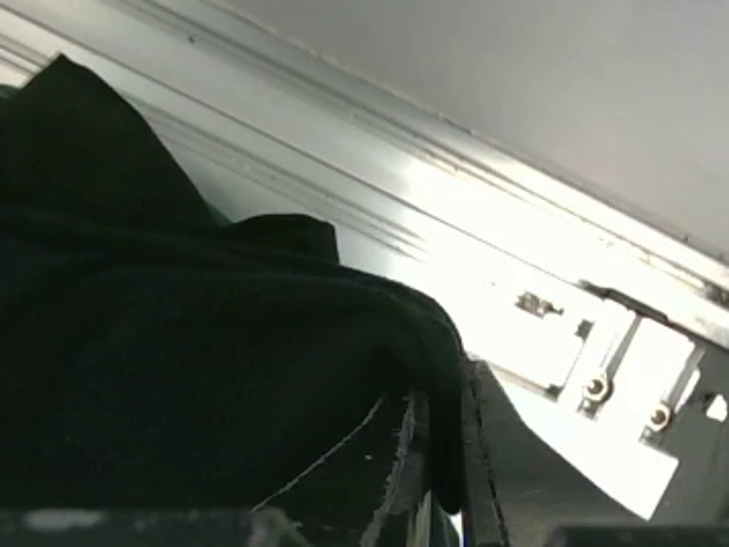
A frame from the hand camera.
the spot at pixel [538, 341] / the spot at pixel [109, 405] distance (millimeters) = 183
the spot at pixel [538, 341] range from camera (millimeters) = 319
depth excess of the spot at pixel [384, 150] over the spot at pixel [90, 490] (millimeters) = 154
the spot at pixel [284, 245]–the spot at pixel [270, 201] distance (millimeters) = 138
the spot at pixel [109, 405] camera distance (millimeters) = 188
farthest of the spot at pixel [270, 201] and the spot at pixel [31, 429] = spot at pixel [270, 201]
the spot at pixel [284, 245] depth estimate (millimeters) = 202
